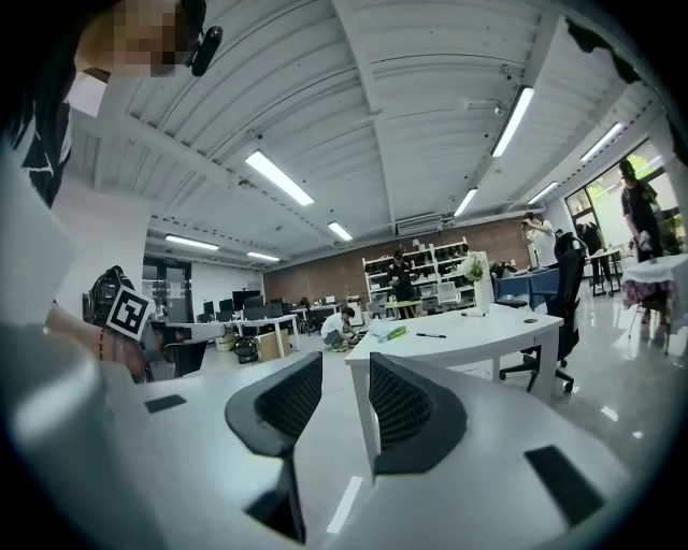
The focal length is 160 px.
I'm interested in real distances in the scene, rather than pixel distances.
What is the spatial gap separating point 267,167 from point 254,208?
1613 mm

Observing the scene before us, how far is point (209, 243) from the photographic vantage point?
290.5cm

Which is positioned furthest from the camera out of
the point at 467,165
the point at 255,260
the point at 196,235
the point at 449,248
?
the point at 255,260

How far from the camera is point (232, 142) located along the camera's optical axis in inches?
53.22

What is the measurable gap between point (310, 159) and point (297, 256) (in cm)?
385.0

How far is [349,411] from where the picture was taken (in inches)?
45.08

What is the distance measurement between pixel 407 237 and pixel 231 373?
5.395 metres

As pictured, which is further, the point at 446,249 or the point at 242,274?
the point at 242,274

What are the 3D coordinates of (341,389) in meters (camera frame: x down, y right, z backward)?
(1.234, -0.047, -1.540)

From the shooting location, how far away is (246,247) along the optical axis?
4.283 m

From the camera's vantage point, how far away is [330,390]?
1.537 metres

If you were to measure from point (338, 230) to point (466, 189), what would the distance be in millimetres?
3235

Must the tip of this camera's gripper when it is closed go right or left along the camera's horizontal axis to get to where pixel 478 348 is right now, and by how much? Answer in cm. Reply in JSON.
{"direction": "right", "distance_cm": 42.3}

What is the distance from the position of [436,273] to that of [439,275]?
0.083m

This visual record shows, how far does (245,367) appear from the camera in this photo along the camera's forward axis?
2.272 m

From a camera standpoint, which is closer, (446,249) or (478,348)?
(478,348)

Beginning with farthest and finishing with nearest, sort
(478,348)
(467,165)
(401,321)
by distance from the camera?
1. (467,165)
2. (401,321)
3. (478,348)

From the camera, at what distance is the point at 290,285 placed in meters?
5.544

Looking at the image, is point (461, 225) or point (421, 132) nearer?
point (421, 132)

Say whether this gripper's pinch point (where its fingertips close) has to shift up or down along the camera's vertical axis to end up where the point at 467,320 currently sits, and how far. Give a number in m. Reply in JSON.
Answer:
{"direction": "down", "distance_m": 0.172}

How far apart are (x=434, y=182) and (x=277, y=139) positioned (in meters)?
2.912

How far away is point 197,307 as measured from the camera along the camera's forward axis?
388.5 centimetres

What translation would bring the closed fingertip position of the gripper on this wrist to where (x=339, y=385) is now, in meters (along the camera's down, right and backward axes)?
(1.201, -0.067, -1.535)

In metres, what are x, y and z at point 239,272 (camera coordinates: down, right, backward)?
(-0.095, -4.002, -5.486)

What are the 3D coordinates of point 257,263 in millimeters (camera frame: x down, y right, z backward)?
(-397, -3143, -5380)

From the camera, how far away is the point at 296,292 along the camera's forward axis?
5.461 m

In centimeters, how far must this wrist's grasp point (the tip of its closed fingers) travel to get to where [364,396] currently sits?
60.3
